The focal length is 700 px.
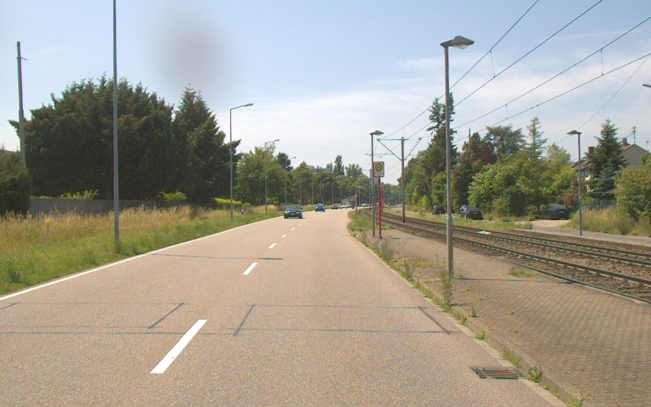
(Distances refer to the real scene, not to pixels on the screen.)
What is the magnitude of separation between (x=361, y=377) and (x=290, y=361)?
774mm

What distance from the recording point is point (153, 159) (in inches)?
2239

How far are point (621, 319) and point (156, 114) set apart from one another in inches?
2074

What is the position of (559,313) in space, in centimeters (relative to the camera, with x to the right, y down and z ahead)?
(311, 139, 937)

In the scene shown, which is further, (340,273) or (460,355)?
(340,273)

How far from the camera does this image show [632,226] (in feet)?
131

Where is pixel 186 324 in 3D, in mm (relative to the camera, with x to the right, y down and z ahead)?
(-1784, 1485, 9022)

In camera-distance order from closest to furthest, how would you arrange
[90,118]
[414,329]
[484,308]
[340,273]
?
[414,329], [484,308], [340,273], [90,118]

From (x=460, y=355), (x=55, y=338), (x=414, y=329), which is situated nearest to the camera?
(x=460, y=355)

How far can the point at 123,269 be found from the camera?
16535mm

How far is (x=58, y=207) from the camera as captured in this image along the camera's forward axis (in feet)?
148

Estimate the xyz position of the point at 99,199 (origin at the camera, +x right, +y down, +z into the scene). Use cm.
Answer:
(-1816, -27, 5620)

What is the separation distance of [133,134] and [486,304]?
47.4 meters

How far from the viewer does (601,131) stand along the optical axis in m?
71.2

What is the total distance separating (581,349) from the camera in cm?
730

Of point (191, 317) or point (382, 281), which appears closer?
point (191, 317)

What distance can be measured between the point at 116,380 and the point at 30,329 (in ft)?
9.53

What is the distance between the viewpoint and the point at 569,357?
6.97 m

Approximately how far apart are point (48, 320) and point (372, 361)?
473 centimetres

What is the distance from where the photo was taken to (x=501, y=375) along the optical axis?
22.2ft

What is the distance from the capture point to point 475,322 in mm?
9170

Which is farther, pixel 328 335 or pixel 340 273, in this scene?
pixel 340 273

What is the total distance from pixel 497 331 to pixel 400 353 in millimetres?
1550
